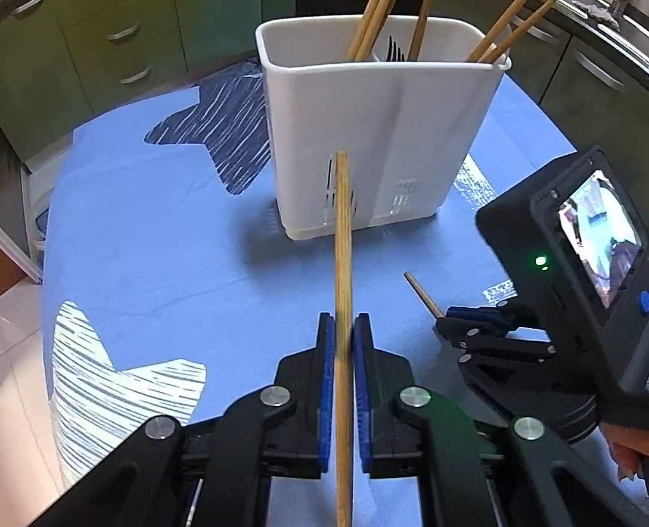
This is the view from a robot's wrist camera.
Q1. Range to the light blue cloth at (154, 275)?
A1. 27.3 cm

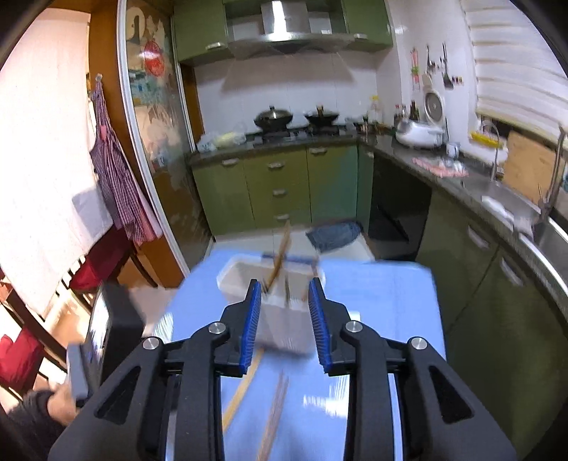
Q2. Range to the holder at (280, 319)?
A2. 27.9 cm

